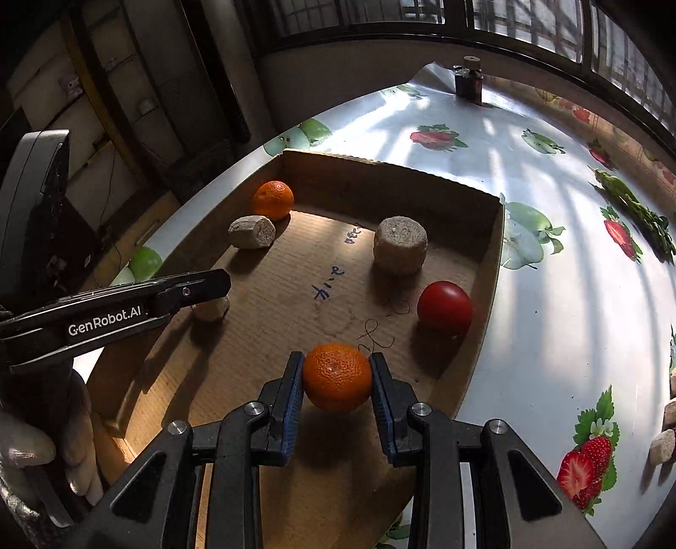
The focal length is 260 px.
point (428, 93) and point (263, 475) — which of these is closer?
point (263, 475)

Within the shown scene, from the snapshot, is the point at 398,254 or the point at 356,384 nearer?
the point at 356,384

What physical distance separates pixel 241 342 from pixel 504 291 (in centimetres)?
17.6

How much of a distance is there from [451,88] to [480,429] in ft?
1.90

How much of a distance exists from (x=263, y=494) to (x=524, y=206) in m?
0.29

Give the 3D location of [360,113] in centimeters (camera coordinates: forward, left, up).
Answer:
(30.7, -3.8, 25.4)

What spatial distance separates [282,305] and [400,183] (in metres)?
0.12

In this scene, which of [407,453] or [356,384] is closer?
[407,453]

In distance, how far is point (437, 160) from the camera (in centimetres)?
23.3

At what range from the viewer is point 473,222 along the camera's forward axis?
163mm

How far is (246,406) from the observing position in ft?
0.25

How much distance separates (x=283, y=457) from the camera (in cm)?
6.4

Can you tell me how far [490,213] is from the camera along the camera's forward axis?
0.15 meters

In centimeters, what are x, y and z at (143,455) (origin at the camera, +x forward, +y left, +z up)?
(4.8, 5.5, -4.8)

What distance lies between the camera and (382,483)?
102 millimetres

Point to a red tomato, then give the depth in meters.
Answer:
(445, 308), 0.123 meters

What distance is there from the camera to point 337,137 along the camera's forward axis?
28.5 cm

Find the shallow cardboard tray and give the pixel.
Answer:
(486, 270)

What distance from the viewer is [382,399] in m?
0.09
